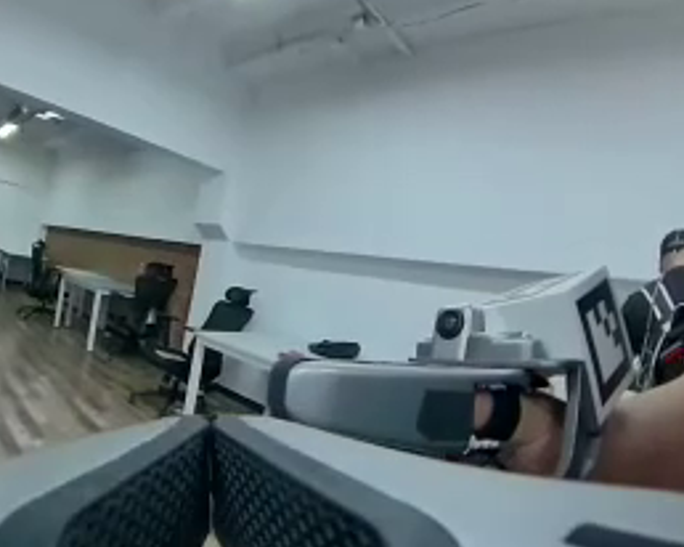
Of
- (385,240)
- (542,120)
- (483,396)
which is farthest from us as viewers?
(385,240)

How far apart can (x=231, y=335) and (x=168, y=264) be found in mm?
2078

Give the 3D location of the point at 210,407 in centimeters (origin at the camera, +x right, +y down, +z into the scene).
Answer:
(-107.1, 118.5, 327.7)

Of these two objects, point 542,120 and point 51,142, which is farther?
point 51,142

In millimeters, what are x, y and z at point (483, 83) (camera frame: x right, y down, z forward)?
(1065, -1296, 2757)

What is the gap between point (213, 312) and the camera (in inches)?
135.47

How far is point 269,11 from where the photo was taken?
2.878 metres

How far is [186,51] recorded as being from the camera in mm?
3075

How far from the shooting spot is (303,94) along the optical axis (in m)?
3.491

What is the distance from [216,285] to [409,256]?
1.951 metres

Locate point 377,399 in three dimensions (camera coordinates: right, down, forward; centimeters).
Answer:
(1.4, 4.7, 15.3)

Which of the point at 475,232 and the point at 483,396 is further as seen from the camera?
the point at 475,232

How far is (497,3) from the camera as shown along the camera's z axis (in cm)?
241.2

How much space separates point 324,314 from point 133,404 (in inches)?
66.89

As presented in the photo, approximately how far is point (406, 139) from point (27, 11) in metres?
2.944

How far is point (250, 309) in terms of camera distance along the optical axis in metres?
3.326

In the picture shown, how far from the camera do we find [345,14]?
9.395ft

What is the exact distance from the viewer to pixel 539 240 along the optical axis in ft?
8.361

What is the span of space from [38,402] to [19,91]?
7.328 ft

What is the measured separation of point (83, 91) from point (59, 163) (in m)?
3.941

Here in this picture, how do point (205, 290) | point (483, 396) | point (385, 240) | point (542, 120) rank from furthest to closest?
point (205, 290)
point (385, 240)
point (542, 120)
point (483, 396)

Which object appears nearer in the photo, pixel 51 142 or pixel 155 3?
pixel 155 3

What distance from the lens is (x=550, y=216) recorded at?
252.7cm
